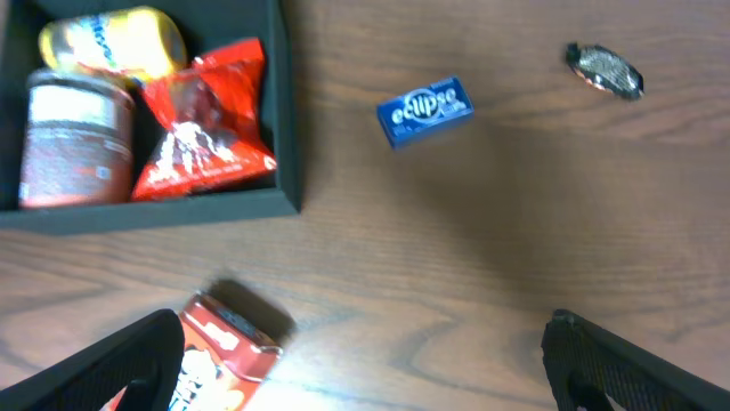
> Looking across the image horizontally, which side of the gripper fingers is the small dark candy located at (607,72) on?
a) left b) right
b
> Please identify whether the red snack bag located at (211,153) or the container located at (76,154) is closer to the gripper's fingertips.
a) the container b) the red snack bag
b
> gripper goes 10 centimeters forward, fingertips past the small dark candy located at (607,72)?
a) Yes b) No
b
> To get to the small dark candy located at (607,72), what vertical direction in the photo does the red snack bag located at (211,153) need to move in?
a) up b) down
a
